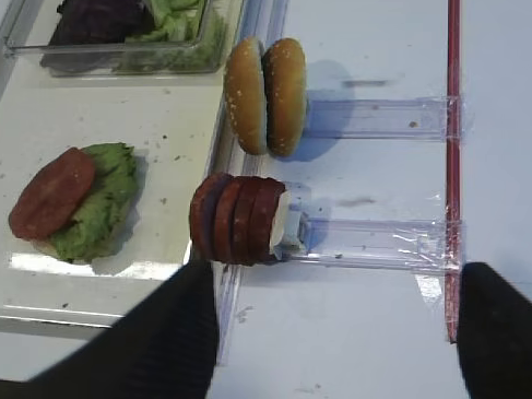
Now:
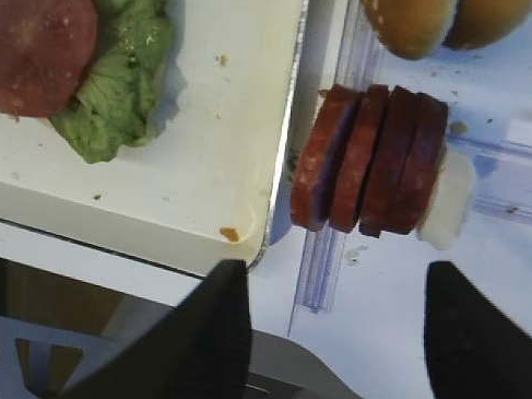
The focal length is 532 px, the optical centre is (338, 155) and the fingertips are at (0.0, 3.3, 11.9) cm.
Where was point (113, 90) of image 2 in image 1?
[95, 210]
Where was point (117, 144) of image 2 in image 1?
[90, 241]
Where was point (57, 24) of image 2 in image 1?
[70, 177]
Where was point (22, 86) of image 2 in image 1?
[38, 219]
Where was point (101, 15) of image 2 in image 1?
[96, 174]
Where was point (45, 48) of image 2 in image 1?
[59, 192]
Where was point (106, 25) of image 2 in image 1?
[98, 179]
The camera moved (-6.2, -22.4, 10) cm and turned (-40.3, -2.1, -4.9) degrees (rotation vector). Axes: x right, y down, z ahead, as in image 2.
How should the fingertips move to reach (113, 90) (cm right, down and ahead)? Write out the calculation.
Same point in image 1: (95, 210)
Lens distortion: small
With the camera's turn undone = (95, 210) rotated by (40.3, 2.1, 4.9) degrees = (83, -234)
Parallax in y = -234 − 90 = -324 px
Pixels from centre = -234 − 155 = -389 px
Depth = (focal length × move down − pixels from centre × move ahead) / parallax = (532 × (-22.4) − (-389) × 10) / (-324) = (-11916.8 − (-3890)) / (-324) = -8026.8 / (-324) = 24.8 cm
Right of the camera = (x − centre x) × depth / focal length = (113 − 338) × 24.8 / 532 = -10.5 cm
Down from the camera = (y − centre y) × depth / focal length = (90 − 155) × 24.8 / 532 = -3.0 cm
From the fingertips = (right, down, depth) − fingertips = (-10.5, -3.0, 24.8) − (0.0, 3.3, 11.9) = (-10.5, -6.3, 12.9) cm
Between the fingers? no
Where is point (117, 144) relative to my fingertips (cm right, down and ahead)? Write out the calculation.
Same point in image 1: (90, 241)
Lens distortion: small
With the camera's turn undone = (90, 241) rotated by (40.3, 2.1, 4.9) degrees = (86, -190)
Parallax in y = -190 − 144 = -334 px
Pixels from centre = -190 − 155 = -345 px
Depth = (focal length × move down − pixels from centre × move ahead) / parallax = (532 × (-22.4) − (-345) × 10) / (-334) = (-11916.8 − (-3450)) / (-334) = -8466.8 / (-334) = 25.3 cm
Right of the camera = (x − centre x) × depth / focal length = (117 − 338) × 25.3 / 532 = -10.5 cm
Down from the camera = (y − centre y) × depth / focal length = (144 − 155) × 25.3 / 532 = -0.5 cm
From the fingertips = (right, down, depth) − fingertips = (-10.5, -0.5, 25.3) − (0.0, 3.3, 11.9) = (-10.5, -3.8, 13.4) cm
Between the fingers? no
